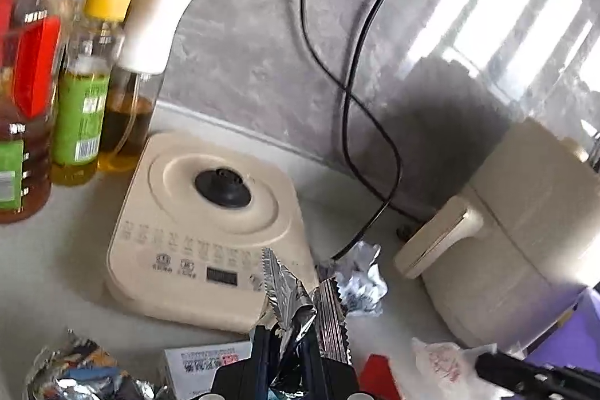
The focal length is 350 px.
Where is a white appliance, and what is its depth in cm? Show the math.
Pixel: (201, 212)
Endpoints: (121, 209), (315, 275)
Size in the image = sqrt((315 - 121)**2 + (275 - 209)**2) = 205 px
Physical size ~ 16.9 cm
Distance from the camera = focal length * physical size / size in the image = 350 * 16.9 / 205 = 28.9 cm
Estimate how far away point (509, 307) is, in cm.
32.5
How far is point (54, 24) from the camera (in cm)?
14.5
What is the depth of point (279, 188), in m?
0.376
